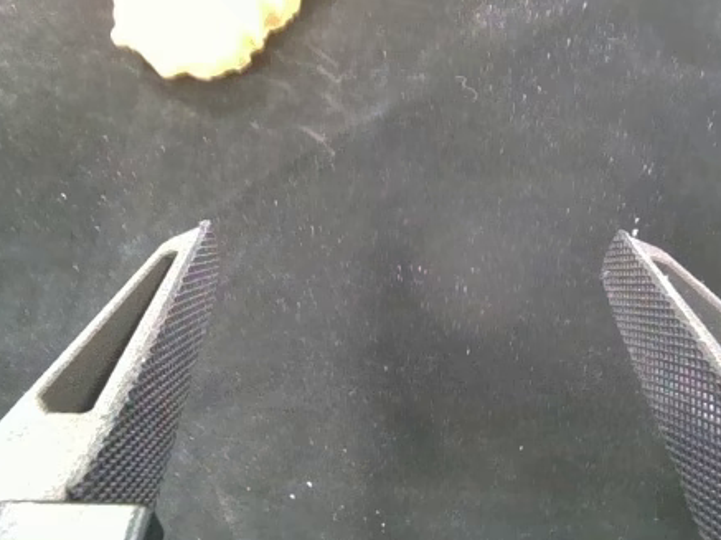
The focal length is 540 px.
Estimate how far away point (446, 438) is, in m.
0.174
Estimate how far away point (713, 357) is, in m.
0.088
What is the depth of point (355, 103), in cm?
22.7
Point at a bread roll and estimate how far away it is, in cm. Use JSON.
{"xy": [212, 18], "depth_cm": 21.9}
